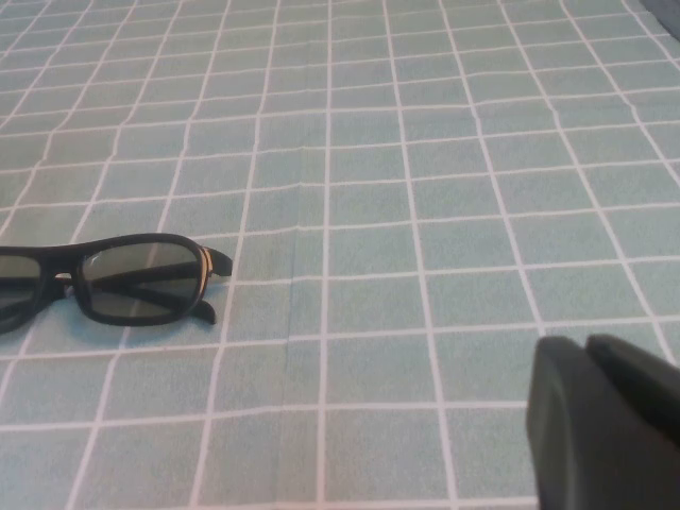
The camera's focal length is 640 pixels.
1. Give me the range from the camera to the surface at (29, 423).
around 29.4cm
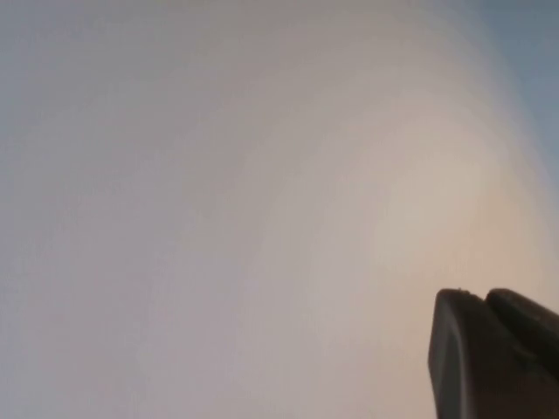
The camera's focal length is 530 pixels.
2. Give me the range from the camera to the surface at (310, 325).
around 81.5cm
